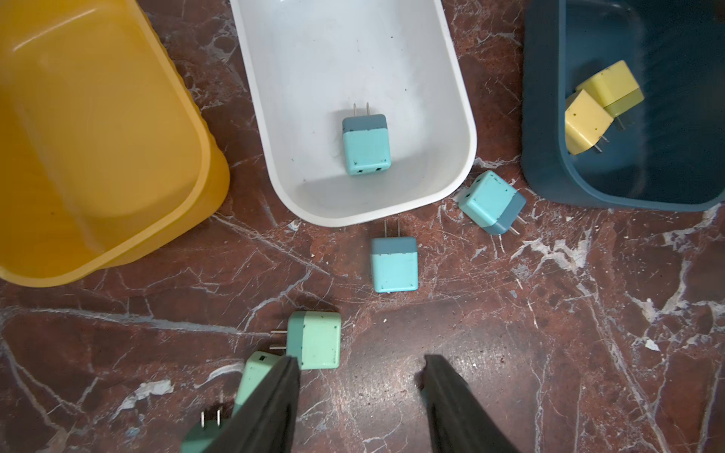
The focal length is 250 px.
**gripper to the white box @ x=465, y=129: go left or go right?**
right

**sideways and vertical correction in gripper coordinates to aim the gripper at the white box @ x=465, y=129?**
8.4 centimetres right / 6.0 centimetres up

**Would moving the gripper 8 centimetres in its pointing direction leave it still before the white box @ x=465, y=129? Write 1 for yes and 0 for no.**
1

